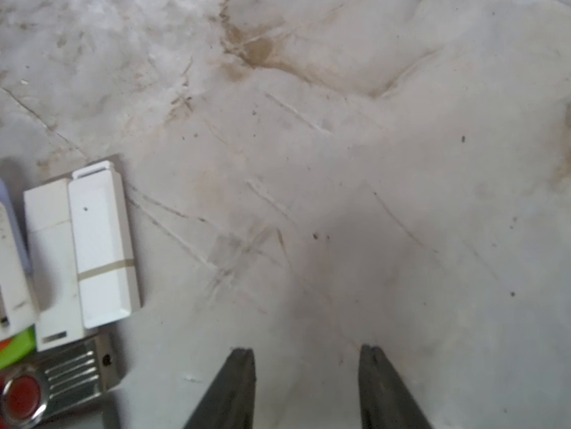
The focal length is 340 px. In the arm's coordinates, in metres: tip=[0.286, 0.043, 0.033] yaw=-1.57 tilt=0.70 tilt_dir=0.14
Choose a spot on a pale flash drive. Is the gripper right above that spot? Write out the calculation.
Pale flash drive: at (96, 194)
Where the gripper would land: (318, 345)
Offset right in the image ≈ -0.083 m
Offset up in the image ≈ 0.048 m
Image right, in the arm's axes = (cos(yaw), sin(yaw)) = (cos(-1.57), sin(-1.57)) = (0.001, -1.000)
Image up, in the arm's axes = (-sin(yaw), cos(yaw)) = (1.000, 0.001)
Move = offset right × image right + offset up × image up = -0.083 × (0.001, -1.000) + 0.048 × (1.000, 0.001) = (0.048, 0.083) m
Goal = tip + move = (0.286, 0.043) + (0.048, 0.083) = (0.334, 0.126) m
Distance to move = √(0.048² + 0.083²) = 0.096 m
Lined up (within 0.02 m)? 0.096 ≥ 0.02, so no
